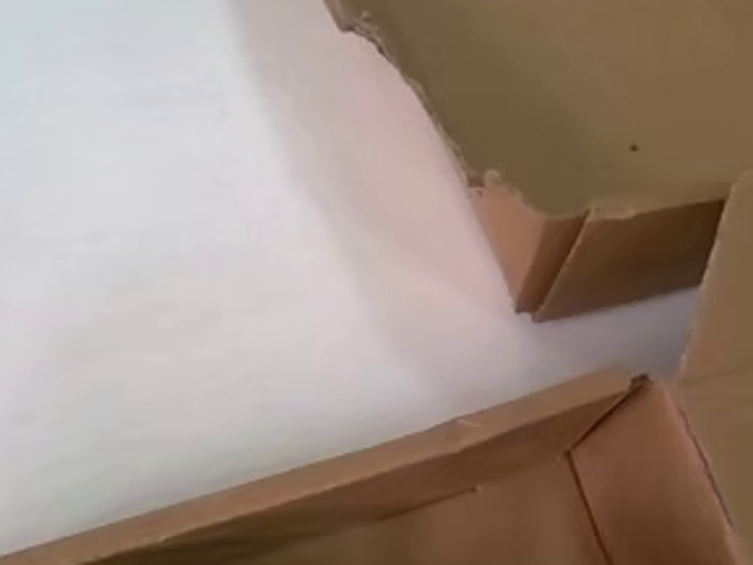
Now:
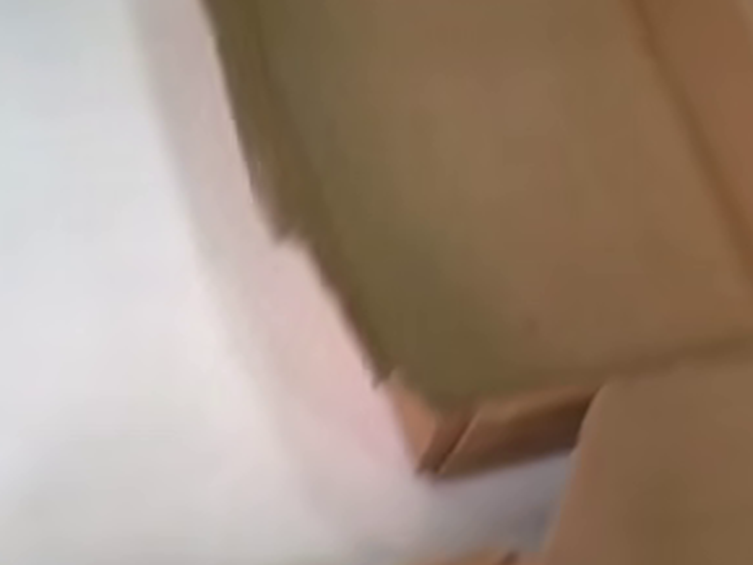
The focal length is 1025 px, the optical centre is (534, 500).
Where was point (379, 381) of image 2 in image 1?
[468, 187]
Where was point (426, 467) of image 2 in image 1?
[523, 305]
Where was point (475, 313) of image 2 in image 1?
[569, 131]
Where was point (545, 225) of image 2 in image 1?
[643, 34]
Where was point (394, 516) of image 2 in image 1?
[489, 353]
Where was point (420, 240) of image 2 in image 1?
[502, 50]
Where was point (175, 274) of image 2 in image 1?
[223, 90]
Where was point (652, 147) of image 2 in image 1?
out of view
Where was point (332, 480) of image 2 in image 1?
[414, 320]
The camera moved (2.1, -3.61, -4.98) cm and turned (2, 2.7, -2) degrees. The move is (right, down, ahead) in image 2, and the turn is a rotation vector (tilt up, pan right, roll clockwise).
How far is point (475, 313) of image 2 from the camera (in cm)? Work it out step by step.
Match in image 1: (569, 131)
Lens distortion: small
Without the rotation = (569, 131) rotated by (-2, -2.7, 2) degrees = (533, 172)
Shift in y = 172 - 313 = -141 px
Pixels from centre = 172 - 500 = -328 px
Depth = (focal length · move down - pixels from centre · move ahead) / shift = (1025 · (-3.61) - (-328) · (-4.98)) / (-141) = (-3700.25 - 1633.44) / (-141) = -5333.69 / (-141) = 37.8 cm
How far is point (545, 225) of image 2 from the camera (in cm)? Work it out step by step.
Match in image 1: (643, 34)
Lens distortion: small
Without the rotation = (643, 34) rotated by (-2, -2.7, 2) degrees = (608, 82)
Shift in y = 82 - 225 = -143 px
Pixels from centre = 82 - 500 = -418 px
Depth = (focal length · move down - pixels from centre · move ahead) / shift = (1025 · (-3.61) - (-418) · (-4.98)) / (-143) = (-3700.25 - 2081.64) / (-143) = -5781.89 / (-143) = 40.4 cm
